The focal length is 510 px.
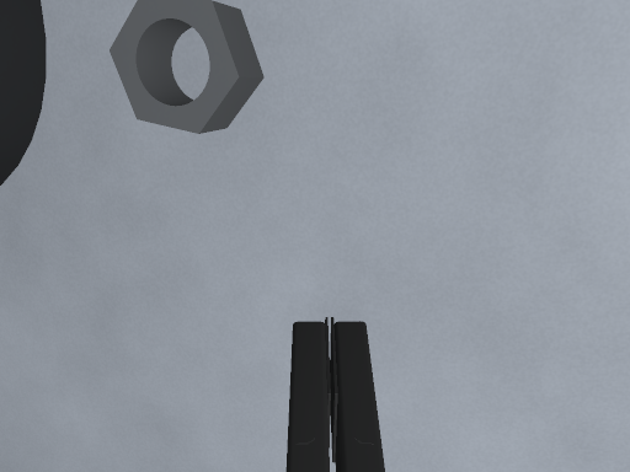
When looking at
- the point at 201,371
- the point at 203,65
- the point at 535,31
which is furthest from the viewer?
the point at 201,371

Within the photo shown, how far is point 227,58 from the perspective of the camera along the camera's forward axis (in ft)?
0.324

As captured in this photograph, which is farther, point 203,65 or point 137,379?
point 137,379

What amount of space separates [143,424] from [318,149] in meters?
0.100

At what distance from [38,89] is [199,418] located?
0.321 ft

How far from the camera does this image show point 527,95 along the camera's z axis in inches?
3.87

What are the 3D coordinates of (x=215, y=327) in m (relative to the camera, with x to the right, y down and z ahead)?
(-0.026, 0.024, 0.135)

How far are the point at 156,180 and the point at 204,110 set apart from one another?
31 millimetres

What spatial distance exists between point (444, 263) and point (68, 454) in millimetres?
138

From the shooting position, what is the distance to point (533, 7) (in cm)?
9.4

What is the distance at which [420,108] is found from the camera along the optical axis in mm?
104

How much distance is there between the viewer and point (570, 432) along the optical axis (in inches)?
4.54

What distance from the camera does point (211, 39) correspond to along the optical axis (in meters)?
0.099

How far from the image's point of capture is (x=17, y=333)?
0.513 feet

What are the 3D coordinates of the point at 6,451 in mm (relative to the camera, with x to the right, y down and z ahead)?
(-106, 74, 174)

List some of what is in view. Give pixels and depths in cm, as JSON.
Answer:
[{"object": "nut", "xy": [154, 63], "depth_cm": 11.1}]

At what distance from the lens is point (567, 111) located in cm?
9.7

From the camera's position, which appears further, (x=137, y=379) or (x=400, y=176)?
(x=137, y=379)
